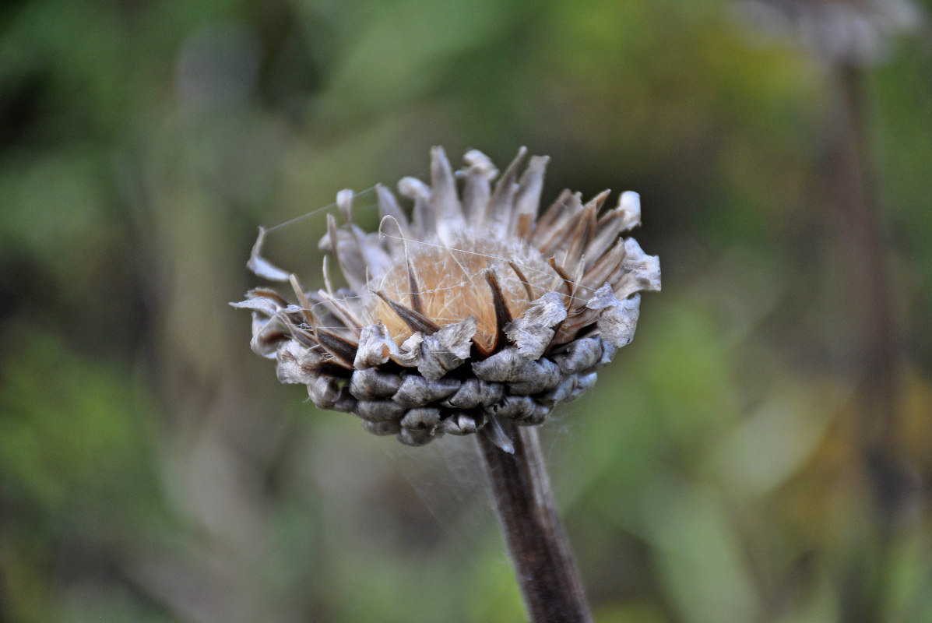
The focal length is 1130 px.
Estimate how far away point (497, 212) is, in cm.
8.8
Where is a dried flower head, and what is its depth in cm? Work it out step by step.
Position in the image: (460, 304)
Edges: (259, 353), (651, 255)
Size in the image = √((651 - 259)² + (353 - 255)²) = 404 px
Real size ≈ 2.7 cm
Distance = focal length × real size / size in the image = 1130 × 2.7 / 404 = 7.6 cm
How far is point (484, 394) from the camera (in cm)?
7.1
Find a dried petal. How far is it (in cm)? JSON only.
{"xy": [537, 325], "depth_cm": 7.1}
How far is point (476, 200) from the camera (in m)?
0.09
